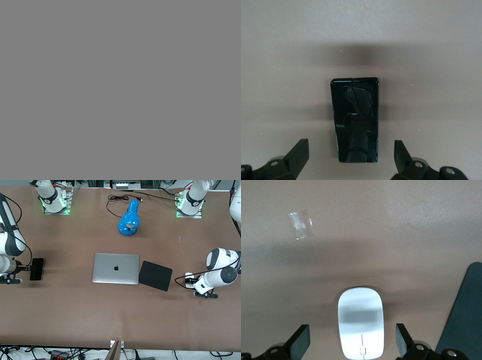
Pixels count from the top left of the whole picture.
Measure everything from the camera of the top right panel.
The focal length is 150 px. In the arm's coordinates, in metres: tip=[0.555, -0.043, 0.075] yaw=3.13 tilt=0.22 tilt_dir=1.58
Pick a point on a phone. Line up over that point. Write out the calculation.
Phone: pixel (354, 120)
Where the gripper would land: (354, 113)
Offset right in the image ~ 0.000 m
Offset up in the image ~ -0.013 m
Image right, in the arm's axes = (cos(yaw), sin(yaw)) = (cos(3.13), sin(3.13)) = (-1.000, 0.012)
Image up, in the arm's axes = (-sin(yaw), cos(yaw)) = (-0.012, -1.000)
Move = offset right * image right + offset up * image up = 0.000 * (-1.000, 0.012) + (-0.013) * (-0.012, -1.000) = (0.000, 0.013) m
Target = tip + move = (0.555, -0.043) + (0.000, 0.013) = (0.555, -0.030) m
Distance to move = sqrt(0.000**2 + 0.013**2) = 0.013 m
Lined up already (within 0.02 m)? 0.013 < 0.02, so yes
